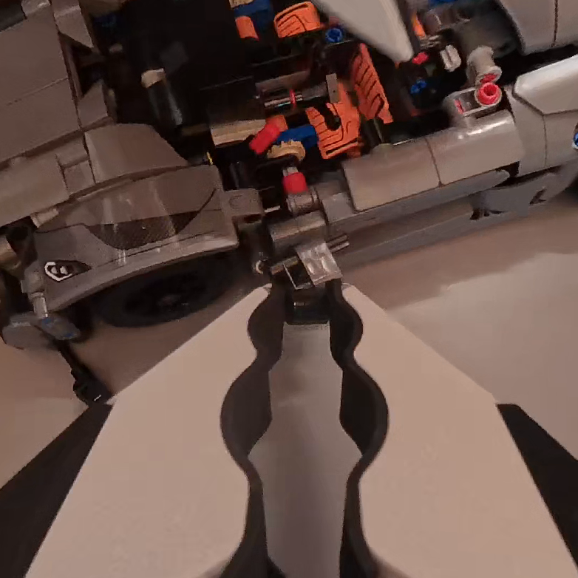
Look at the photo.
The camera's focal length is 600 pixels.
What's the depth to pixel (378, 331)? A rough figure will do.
The distance between the lens and pixel (378, 331) is 11 centimetres.
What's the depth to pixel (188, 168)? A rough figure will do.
The distance between the lens and pixel (188, 168) is 16 centimetres.
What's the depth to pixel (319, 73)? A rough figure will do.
The distance between the lens and pixel (319, 73) is 18 centimetres.
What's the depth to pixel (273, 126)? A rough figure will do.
The distance between the lens and pixel (273, 126) is 17 centimetres.
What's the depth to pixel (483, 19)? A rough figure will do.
The distance between the lens and pixel (483, 19) is 17 centimetres.
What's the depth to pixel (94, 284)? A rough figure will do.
The distance between the lens and pixel (94, 284) is 16 centimetres.
